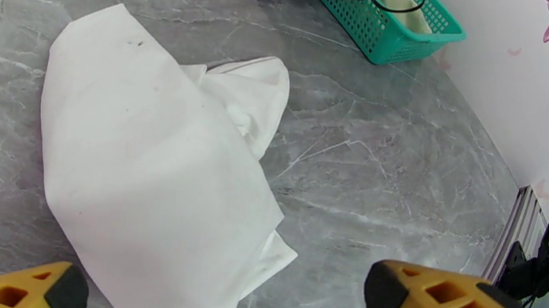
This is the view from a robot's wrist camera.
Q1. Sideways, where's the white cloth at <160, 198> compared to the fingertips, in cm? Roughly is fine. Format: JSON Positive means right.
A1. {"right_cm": -5}

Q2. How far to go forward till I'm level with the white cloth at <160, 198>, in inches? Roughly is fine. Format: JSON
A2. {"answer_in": 5}

